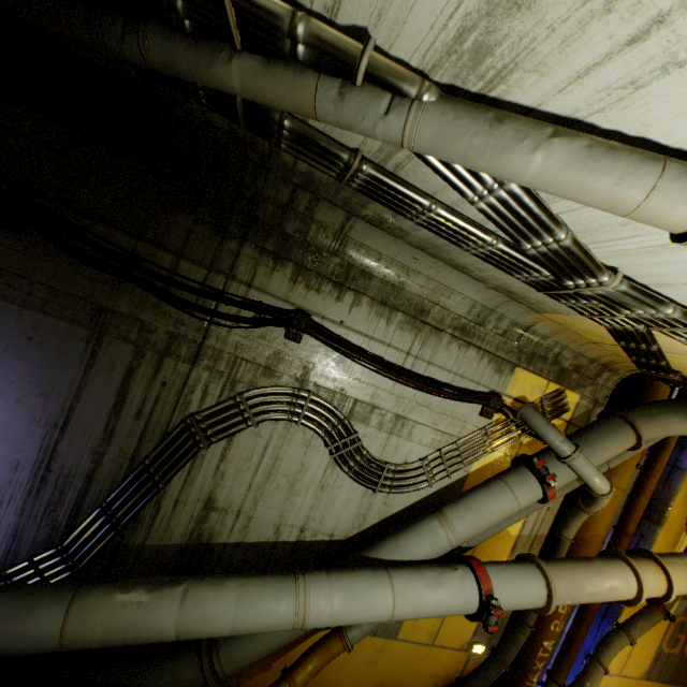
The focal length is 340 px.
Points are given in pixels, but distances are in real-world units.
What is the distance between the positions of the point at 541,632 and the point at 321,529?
423 cm

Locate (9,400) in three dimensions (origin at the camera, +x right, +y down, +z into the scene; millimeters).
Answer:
(-3517, 604, 3613)

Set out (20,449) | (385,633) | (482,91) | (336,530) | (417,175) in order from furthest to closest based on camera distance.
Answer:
(385,633)
(336,530)
(20,449)
(417,175)
(482,91)

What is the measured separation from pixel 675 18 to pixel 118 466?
17.0 feet

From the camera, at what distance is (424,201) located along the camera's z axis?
257 centimetres

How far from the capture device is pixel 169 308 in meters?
3.85

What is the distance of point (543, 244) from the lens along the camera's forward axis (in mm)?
2391

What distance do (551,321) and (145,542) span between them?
5853 mm

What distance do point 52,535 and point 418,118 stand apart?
5.36 meters

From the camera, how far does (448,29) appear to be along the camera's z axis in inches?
51.7

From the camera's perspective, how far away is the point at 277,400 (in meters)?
4.19

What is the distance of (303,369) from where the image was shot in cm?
430

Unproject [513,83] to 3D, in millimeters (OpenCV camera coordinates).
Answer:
(704, -1077, 1421)

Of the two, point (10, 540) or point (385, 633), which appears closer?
point (10, 540)

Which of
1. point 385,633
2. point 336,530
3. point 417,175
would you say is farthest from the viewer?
point 385,633

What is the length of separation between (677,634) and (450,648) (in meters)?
5.12

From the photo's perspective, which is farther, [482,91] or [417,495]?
[417,495]

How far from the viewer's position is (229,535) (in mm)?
4363

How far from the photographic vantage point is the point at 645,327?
10.6ft

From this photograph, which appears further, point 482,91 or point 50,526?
point 50,526

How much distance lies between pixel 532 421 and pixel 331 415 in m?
2.76

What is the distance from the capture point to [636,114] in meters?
1.33

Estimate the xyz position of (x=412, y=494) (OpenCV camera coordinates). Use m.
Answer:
(0.99, 2.16, 4.91)
